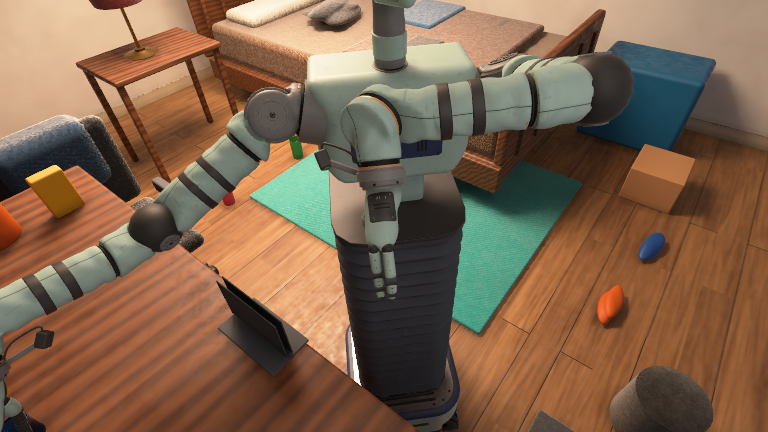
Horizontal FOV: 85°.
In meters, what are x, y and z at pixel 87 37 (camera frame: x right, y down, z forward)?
(-2.207, -1.329, 3.133)

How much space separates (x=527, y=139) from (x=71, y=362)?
2.258m

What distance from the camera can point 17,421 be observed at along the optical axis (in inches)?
26.26

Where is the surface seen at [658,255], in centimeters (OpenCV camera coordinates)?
(145.4, 20.9, 223.0)

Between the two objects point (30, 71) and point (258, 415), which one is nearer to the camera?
point (258, 415)

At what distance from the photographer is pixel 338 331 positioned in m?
1.976

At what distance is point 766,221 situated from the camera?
2377mm

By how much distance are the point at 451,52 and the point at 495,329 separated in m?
1.450

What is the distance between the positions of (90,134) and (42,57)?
195.9cm

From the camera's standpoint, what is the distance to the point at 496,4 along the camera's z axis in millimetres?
3425

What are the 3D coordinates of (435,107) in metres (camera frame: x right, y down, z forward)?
(0.062, -0.131, 0.508)

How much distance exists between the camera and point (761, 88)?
2684mm

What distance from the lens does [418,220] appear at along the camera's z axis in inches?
38.32

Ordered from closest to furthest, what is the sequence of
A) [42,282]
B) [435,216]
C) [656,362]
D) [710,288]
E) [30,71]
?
[42,282] < [435,216] < [656,362] < [710,288] < [30,71]

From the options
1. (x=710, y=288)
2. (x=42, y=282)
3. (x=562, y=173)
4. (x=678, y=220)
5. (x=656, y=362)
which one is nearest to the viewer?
(x=42, y=282)

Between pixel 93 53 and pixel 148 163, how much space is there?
1022mm

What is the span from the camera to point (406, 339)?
1.242 metres

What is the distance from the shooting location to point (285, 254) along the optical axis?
7.672ft

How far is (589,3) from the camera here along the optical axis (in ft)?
9.879

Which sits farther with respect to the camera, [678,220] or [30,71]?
[30,71]

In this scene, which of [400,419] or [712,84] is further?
[712,84]

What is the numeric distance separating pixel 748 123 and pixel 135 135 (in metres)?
4.427

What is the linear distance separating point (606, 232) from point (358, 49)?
183.9 centimetres
